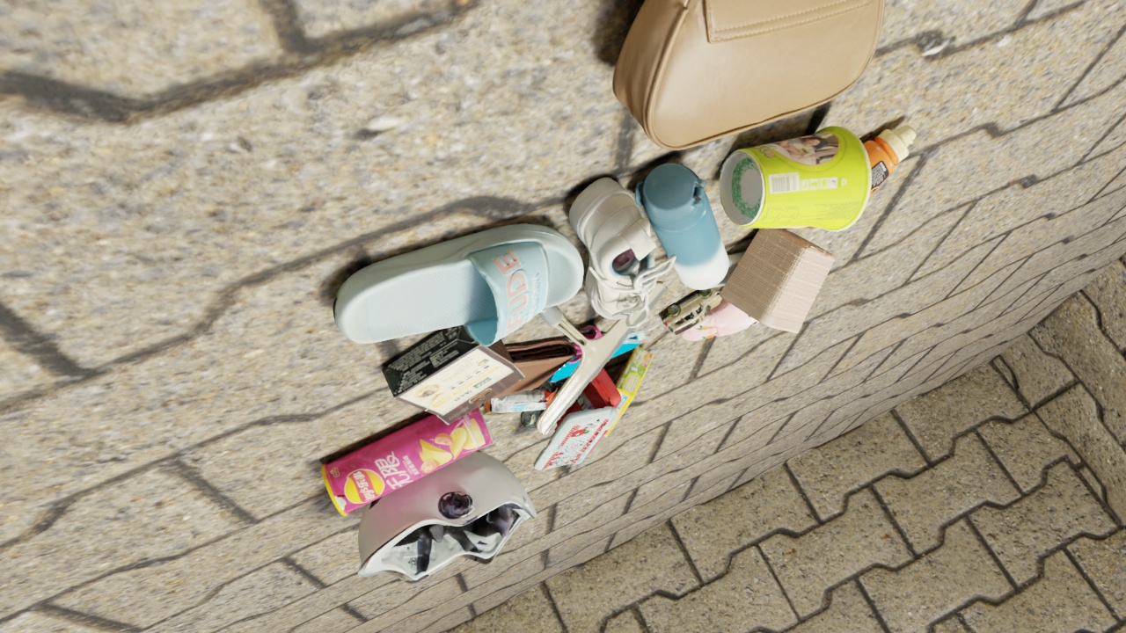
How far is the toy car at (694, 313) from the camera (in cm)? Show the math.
Edges: (662, 322), (720, 288)
True size across the view ≈ 9.3 cm
Size in pixels = √((720 - 662)² + (322 - 288)²) = 67 px
Focal length ≈ 810 px
Distance from the camera = focal length × true size / size in pixels = 810 × 9.3 / 67 = 112.4 cm
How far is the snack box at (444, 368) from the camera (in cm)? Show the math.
Edges: (401, 401), (499, 342)
True size across the view ≈ 12.9 cm
Size in pixels = √((499 - 401)² + (401 - 342)²) = 114 px
Distance from the camera = focal length × true size / size in pixels = 810 × 12.9 / 114 = 91.7 cm
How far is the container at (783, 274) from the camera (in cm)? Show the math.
Edges: (802, 237), (757, 321)
True size across the view ≈ 12.1 cm
Size in pixels = √((802 - 757)² + (321 - 237)²) = 95 px
Distance from the camera = focal length × true size / size in pixels = 810 × 12.1 / 95 = 103.2 cm
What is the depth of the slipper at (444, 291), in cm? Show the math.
Edges: (340, 328), (582, 259)
True size across the view ≈ 23.2 cm
Size in pixels = √((582 - 340)² + (328 - 259)²) = 252 px
Distance from the camera = focal length × true size / size in pixels = 810 × 23.2 / 252 = 74.6 cm
